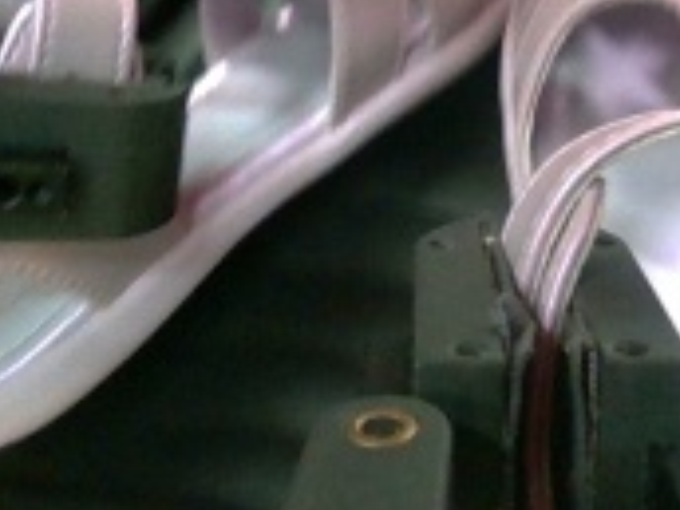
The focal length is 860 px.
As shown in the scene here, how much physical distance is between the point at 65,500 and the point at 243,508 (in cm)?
3.6

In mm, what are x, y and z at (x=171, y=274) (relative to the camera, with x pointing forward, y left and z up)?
(162, 30, -4)

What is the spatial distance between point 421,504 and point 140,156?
0.08 meters

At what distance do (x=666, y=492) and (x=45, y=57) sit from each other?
0.343 ft

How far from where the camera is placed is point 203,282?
0.20 metres

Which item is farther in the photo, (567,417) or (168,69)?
(168,69)

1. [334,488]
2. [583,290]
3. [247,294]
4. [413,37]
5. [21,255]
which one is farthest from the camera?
[247,294]

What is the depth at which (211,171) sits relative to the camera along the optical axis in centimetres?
17.2

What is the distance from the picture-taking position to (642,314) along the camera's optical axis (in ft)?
0.27

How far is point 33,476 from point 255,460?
0.04 metres

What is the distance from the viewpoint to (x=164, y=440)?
6.84 inches

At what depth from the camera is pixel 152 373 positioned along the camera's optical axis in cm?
18.6

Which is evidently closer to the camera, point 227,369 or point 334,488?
point 334,488

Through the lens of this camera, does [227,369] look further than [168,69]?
Yes

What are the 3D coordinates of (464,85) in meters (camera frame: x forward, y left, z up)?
(0.191, -0.028, 0.038)

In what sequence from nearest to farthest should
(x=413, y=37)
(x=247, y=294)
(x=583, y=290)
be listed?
(x=583, y=290)
(x=413, y=37)
(x=247, y=294)

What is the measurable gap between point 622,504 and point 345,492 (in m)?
0.03

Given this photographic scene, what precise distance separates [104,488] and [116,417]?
1.6 cm

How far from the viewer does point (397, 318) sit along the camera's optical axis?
17.5 cm

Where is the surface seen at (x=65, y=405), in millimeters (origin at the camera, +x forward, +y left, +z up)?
(167, 51, -28)

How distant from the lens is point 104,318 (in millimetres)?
161

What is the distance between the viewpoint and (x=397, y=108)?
0.17 metres

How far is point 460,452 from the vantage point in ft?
0.26
